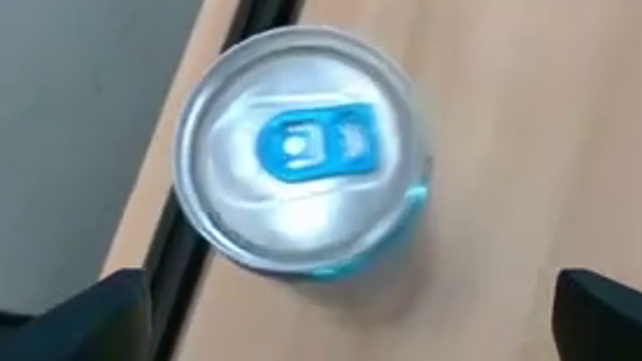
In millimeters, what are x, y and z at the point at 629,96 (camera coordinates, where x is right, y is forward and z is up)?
(111, 277, 30)

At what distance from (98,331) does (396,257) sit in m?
0.197

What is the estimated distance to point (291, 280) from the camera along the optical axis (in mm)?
156

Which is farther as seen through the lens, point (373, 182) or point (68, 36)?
point (68, 36)

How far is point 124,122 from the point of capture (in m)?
1.291

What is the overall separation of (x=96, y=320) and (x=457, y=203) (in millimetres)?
205

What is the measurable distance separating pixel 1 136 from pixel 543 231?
1252mm

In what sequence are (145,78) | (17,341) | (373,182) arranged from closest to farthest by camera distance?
(17,341)
(373,182)
(145,78)

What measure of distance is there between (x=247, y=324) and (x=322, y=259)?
0.136 meters

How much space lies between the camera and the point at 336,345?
269 millimetres

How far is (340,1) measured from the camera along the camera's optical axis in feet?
1.000

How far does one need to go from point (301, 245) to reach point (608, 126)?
16.8 cm

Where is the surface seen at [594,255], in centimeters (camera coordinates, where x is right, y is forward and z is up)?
(9.3, 26.4, -2.6)

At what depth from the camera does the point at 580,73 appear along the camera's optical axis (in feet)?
0.926

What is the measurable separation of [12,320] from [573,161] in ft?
2.418

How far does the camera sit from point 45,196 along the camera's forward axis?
1.285 meters

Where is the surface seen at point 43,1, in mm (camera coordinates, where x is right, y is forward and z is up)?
(-524, 1387, 337)

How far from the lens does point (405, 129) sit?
152 millimetres

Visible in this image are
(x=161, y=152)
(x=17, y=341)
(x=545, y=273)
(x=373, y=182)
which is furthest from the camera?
(x=161, y=152)

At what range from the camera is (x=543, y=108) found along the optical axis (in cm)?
28.1

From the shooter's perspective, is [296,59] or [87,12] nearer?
[296,59]

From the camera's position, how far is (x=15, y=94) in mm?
1346

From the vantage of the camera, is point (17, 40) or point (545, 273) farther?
point (17, 40)
